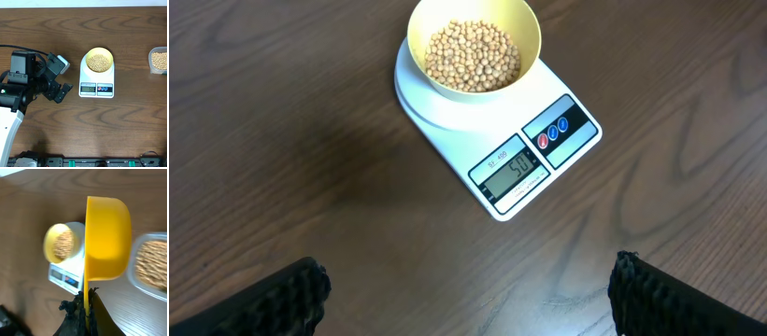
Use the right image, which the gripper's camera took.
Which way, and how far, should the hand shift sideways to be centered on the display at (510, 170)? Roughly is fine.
right by 0.04 meters
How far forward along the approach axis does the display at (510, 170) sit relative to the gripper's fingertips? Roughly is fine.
roughly 0.20 meters
